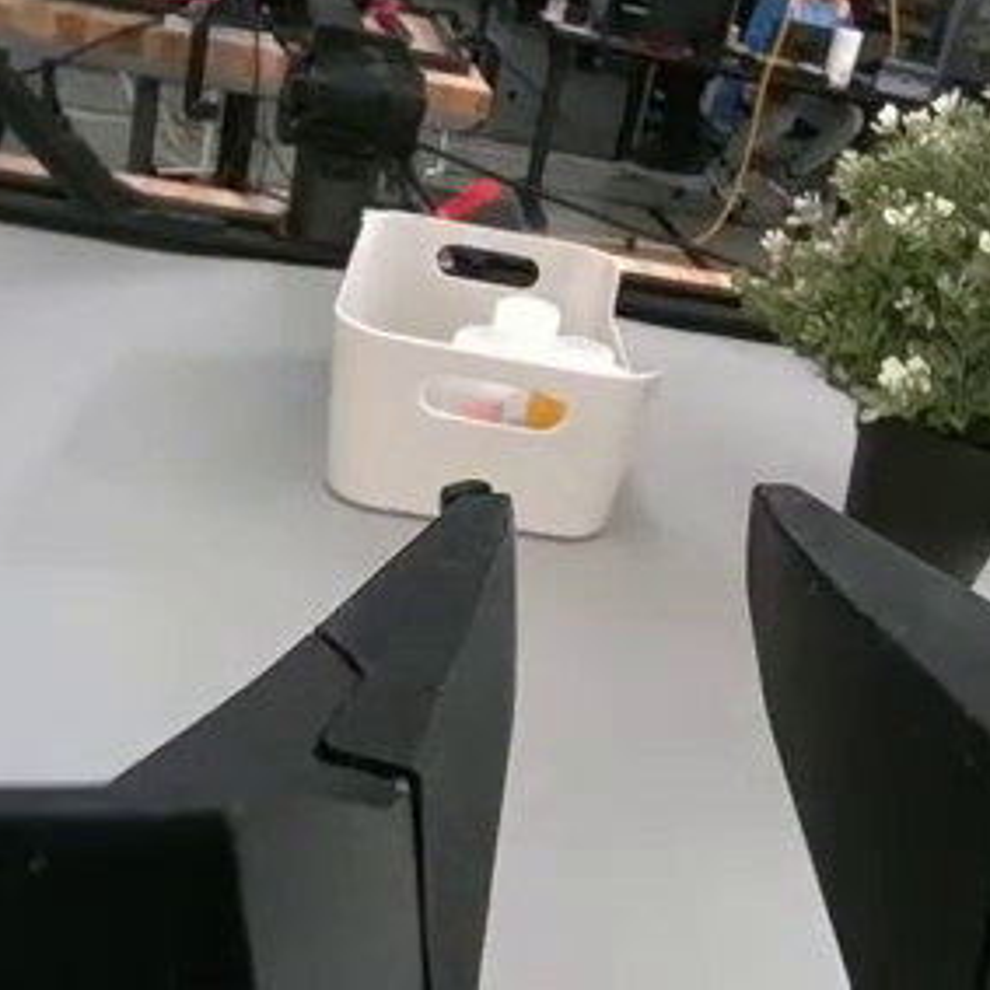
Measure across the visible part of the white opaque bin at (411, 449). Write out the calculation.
Actual size ~ 13.1 cm
Opposite edges: (333, 352), (644, 401)
Size in the image = sqrt((644 - 333)**2 + (401 - 352)**2) = 315 px
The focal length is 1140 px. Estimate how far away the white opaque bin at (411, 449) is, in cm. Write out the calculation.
Depth = focal length * actual size / size in the image = 1140 * 13.1 / 315 = 47.4 cm
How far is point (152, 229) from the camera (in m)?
0.708
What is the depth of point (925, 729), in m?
0.069
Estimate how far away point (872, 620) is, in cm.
7.6
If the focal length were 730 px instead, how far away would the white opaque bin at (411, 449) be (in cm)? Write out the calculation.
Depth = focal length * actual size / size in the image = 730 * 13.1 / 315 = 30.4 cm
